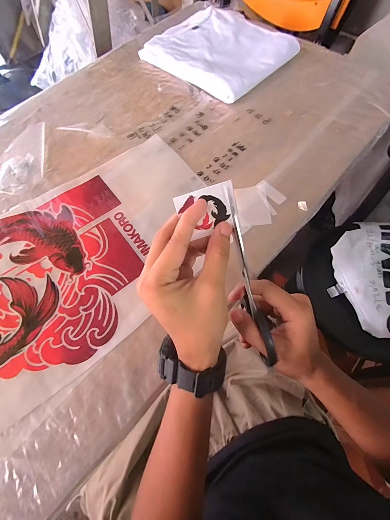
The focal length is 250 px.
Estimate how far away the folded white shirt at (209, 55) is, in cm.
53.1
